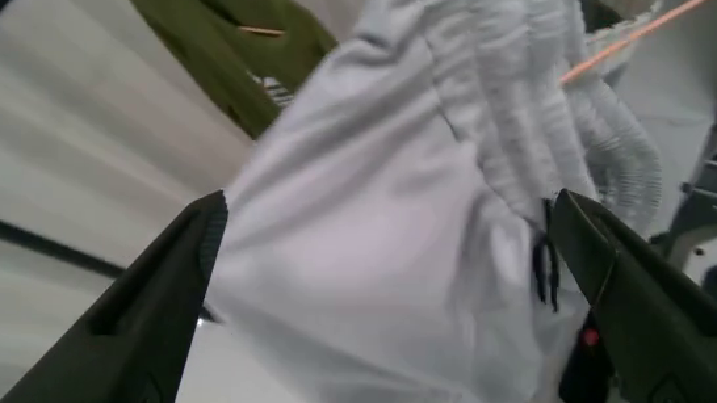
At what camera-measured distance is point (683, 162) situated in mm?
1115

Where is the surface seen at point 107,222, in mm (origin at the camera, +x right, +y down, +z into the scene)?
(-756, 64, 1261)

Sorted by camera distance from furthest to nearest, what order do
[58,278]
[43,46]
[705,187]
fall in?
[58,278] → [43,46] → [705,187]

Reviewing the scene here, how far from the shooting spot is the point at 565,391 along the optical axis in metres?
0.799

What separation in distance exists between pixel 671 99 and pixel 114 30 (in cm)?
150.9

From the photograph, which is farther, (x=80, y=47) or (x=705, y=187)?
(x=80, y=47)

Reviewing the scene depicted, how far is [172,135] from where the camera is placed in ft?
4.281

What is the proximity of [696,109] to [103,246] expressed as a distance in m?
1.755

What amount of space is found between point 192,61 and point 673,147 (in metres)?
1.208

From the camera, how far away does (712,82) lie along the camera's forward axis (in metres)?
1.188

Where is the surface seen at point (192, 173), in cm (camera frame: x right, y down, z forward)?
(-55.1, -9.1, 140.8)

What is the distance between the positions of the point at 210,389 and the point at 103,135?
880mm

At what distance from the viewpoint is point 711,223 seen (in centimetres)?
41.5

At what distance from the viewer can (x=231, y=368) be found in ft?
4.643

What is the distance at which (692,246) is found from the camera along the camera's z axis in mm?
401

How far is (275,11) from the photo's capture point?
0.563m

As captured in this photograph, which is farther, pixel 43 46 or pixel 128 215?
pixel 128 215

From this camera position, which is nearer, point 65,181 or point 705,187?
point 705,187

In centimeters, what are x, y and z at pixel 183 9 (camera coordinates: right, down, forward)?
(-23.2, -25.4, 56.5)

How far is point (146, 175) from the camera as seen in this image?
1293mm

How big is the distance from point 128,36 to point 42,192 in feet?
1.522

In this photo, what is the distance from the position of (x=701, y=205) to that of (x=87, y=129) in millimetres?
1279

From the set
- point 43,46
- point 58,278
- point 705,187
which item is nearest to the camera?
point 705,187
